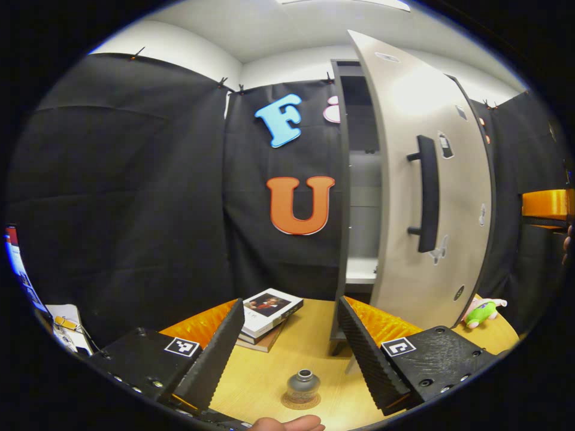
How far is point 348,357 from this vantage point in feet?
1.295

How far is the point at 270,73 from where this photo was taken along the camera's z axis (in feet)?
2.941

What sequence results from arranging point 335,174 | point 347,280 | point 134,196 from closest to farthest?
point 347,280 < point 134,196 < point 335,174

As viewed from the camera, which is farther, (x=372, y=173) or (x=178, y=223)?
(x=178, y=223)

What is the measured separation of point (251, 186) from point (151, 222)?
1.644 feet

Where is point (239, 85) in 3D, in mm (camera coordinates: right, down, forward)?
(-318, -933, 925)

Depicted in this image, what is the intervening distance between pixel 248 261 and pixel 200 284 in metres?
0.281

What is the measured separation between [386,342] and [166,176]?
2.772 ft

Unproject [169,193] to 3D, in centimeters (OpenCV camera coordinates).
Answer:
(-48.6, -10.6, 67.9)

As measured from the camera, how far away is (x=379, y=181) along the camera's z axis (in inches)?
22.19

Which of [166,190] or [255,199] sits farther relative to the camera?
[255,199]

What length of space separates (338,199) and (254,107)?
753 millimetres

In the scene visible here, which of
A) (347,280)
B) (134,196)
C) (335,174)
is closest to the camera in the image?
(347,280)

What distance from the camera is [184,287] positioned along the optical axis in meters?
0.713

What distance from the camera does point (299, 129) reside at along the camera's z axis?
2.797ft

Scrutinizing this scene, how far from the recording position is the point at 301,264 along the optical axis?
845mm

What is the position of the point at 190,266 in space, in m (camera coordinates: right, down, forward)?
(-0.437, 0.257, 0.751)

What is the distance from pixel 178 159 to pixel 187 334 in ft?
2.704

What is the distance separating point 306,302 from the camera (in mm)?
758

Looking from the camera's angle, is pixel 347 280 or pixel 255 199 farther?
pixel 255 199

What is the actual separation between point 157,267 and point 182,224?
24.2 cm

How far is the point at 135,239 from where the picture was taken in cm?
55.5

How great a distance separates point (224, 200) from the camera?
94.0cm
